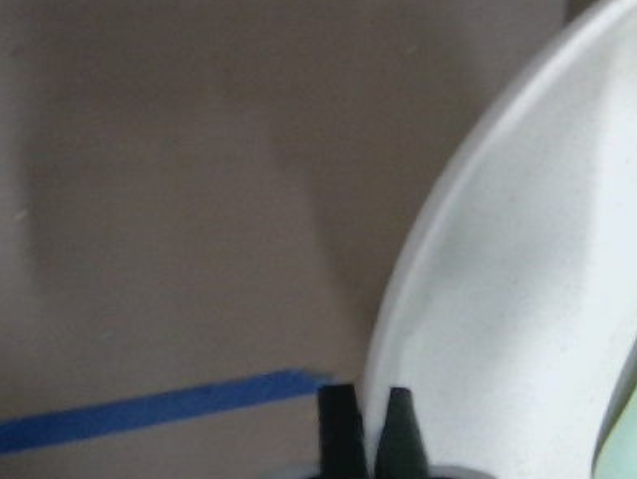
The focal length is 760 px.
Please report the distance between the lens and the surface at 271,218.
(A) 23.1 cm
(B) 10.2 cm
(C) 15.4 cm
(A)
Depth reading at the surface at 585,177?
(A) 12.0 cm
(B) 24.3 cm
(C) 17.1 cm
(C)
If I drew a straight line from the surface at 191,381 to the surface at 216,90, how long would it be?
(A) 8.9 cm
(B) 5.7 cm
(A)
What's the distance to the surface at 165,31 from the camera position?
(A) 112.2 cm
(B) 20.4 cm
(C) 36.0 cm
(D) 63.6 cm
(B)
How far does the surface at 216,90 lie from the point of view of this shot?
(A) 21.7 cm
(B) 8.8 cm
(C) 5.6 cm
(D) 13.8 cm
(A)
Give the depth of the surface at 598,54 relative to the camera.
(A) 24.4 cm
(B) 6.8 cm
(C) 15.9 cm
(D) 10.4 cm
(C)
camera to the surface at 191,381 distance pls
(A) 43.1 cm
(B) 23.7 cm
(B)
